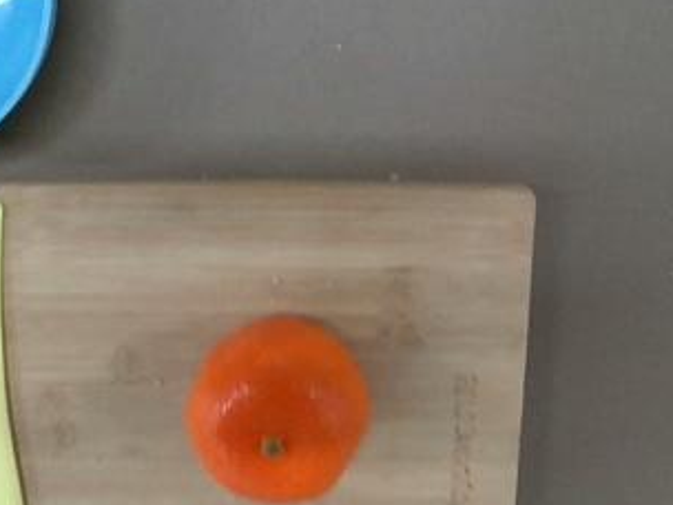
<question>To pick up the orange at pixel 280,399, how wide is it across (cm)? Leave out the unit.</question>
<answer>6.8</answer>
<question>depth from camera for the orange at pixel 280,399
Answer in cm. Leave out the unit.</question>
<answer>33.0</answer>
